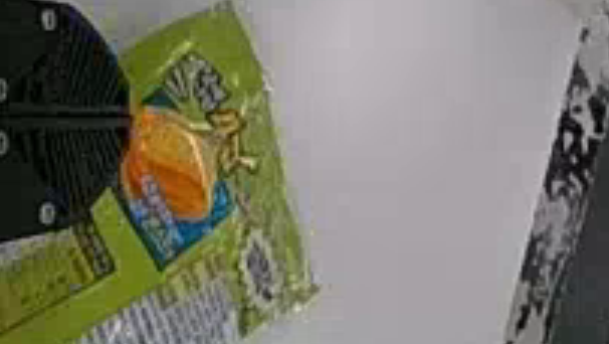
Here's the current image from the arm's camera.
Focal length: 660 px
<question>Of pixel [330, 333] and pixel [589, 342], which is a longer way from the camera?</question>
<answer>Pixel [589, 342]</answer>
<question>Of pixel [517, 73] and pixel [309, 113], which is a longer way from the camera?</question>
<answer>Pixel [517, 73]</answer>
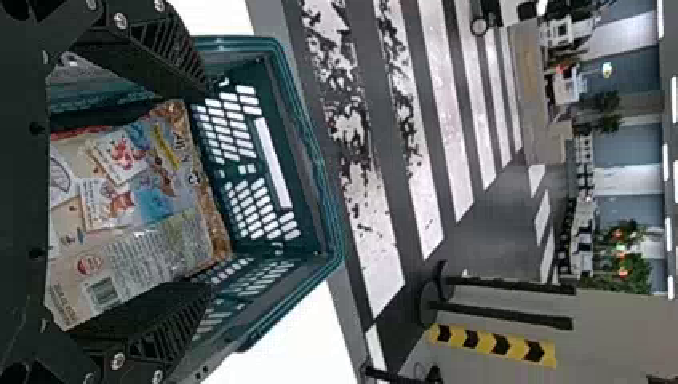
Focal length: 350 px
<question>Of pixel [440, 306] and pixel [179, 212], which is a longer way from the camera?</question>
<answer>Pixel [440, 306]</answer>
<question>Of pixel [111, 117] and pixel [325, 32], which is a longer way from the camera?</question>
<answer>Pixel [325, 32]</answer>
